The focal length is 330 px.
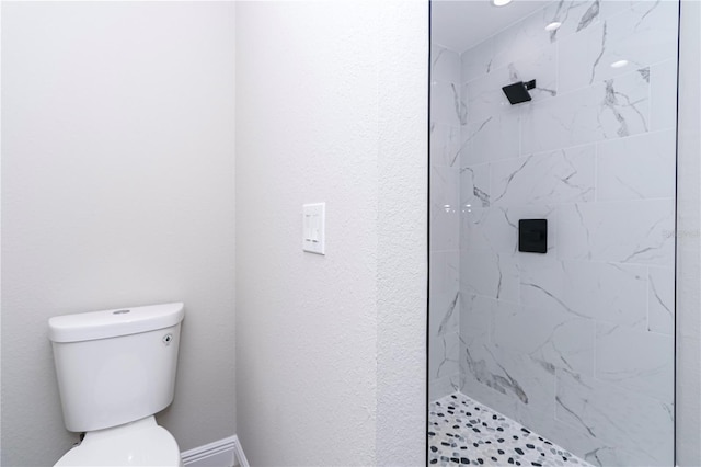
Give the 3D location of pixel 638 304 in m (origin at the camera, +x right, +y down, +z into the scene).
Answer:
(0.89, 0.22, 1.01)

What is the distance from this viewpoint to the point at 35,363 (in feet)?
3.79

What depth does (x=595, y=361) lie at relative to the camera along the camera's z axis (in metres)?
1.09

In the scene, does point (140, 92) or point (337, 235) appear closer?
point (337, 235)

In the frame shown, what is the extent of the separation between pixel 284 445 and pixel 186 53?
5.06ft

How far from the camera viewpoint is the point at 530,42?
118cm

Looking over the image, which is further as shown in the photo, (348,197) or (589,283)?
(589,283)

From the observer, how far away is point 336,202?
27.6 inches

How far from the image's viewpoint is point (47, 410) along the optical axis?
1.18 metres

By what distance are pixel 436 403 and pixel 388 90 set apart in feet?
3.36

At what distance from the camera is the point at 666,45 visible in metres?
0.97

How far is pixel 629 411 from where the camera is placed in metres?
1.03

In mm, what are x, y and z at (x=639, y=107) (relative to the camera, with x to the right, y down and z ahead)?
(886, -385, 1007)

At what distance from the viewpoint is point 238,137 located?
4.77 ft

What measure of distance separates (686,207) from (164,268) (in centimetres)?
181

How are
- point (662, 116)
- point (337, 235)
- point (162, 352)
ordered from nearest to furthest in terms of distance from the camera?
1. point (337, 235)
2. point (662, 116)
3. point (162, 352)

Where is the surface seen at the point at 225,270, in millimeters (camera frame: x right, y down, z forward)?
(-571, 167, 1493)

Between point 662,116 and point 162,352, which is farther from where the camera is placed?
point 162,352

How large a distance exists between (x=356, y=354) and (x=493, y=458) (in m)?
0.90

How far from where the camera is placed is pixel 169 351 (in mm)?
1234

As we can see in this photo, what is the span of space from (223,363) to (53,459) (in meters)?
0.63

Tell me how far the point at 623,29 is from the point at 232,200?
155 centimetres

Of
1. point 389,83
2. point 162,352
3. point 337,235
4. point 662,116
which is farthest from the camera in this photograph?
point 162,352
